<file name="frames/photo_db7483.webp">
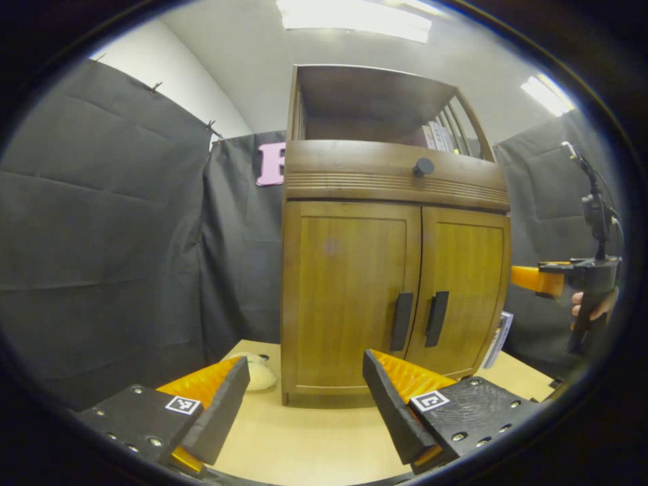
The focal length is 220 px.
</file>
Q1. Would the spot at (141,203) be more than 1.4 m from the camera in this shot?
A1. no

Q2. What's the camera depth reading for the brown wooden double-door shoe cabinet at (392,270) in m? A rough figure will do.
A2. Roughly 0.44 m.

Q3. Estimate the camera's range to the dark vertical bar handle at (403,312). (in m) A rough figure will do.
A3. The depth is 0.39 m.

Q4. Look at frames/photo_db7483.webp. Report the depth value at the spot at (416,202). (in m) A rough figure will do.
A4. Close to 0.44 m.

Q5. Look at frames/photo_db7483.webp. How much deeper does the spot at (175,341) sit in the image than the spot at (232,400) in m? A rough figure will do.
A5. That's about 0.81 m.

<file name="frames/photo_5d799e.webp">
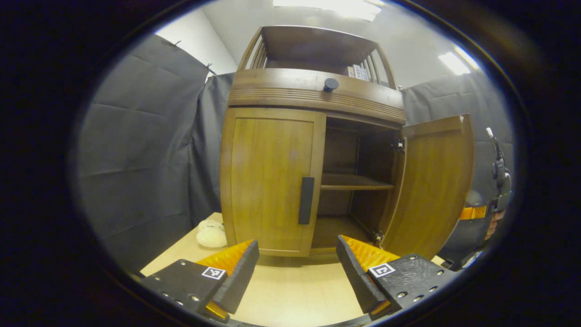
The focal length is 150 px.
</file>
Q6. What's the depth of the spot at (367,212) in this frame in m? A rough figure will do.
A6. Roughly 0.59 m.

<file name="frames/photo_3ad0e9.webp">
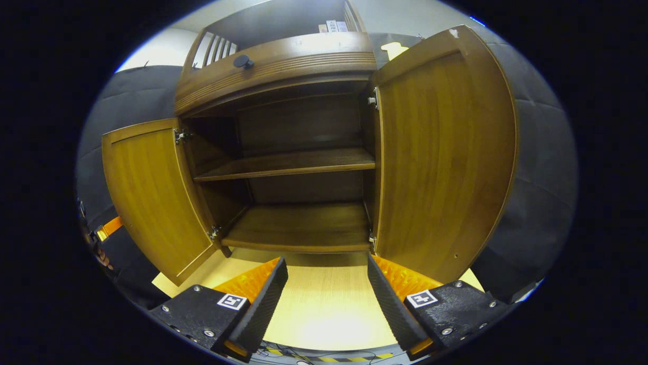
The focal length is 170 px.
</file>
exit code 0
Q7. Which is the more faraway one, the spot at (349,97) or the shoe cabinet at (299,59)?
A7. The spot at (349,97), it's more distant.

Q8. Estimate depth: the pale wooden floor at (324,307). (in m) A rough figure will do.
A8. About 0.33 m.

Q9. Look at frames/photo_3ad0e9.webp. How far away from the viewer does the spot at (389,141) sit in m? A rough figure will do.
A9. About 0.28 m from the camera.

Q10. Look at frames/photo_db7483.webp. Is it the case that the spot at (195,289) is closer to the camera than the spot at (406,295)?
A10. no

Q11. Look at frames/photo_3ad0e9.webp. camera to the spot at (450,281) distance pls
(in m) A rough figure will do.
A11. Around 0.11 m.

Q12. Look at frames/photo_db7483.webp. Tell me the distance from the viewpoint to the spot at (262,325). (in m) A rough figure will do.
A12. That's 1.17 m.

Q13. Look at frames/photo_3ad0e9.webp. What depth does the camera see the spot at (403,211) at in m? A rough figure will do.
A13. Maybe 0.25 m.

